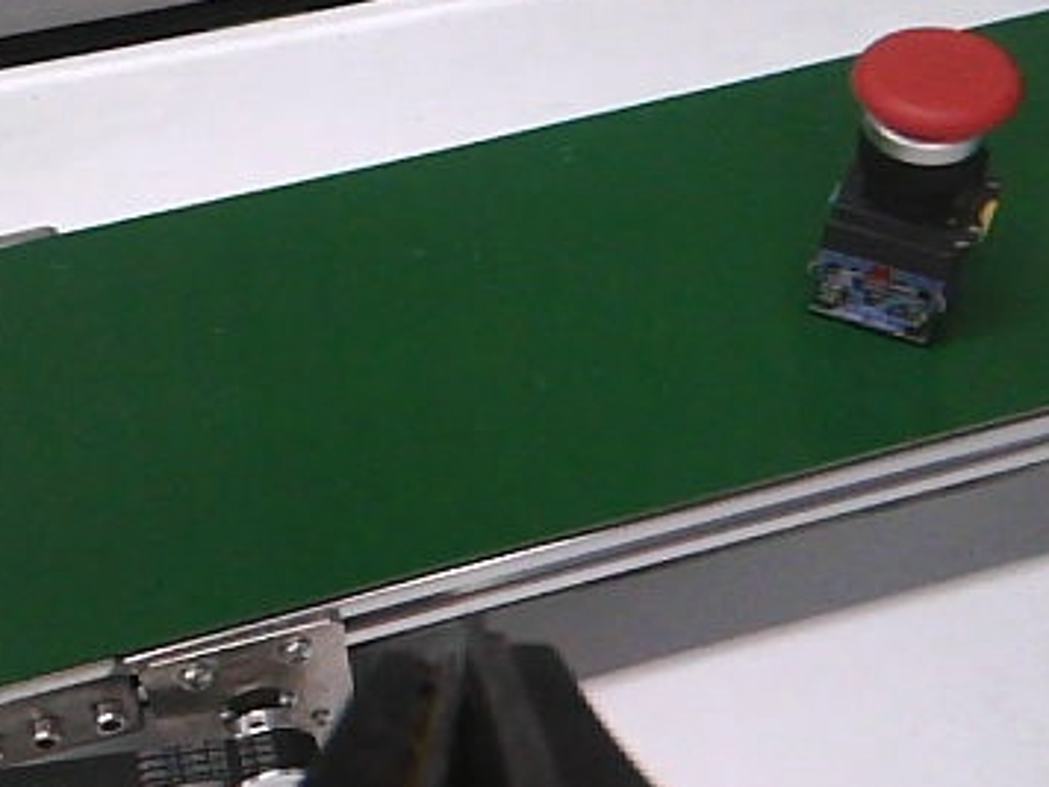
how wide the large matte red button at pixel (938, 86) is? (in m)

~0.037 m

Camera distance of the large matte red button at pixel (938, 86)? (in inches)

~13.0 in

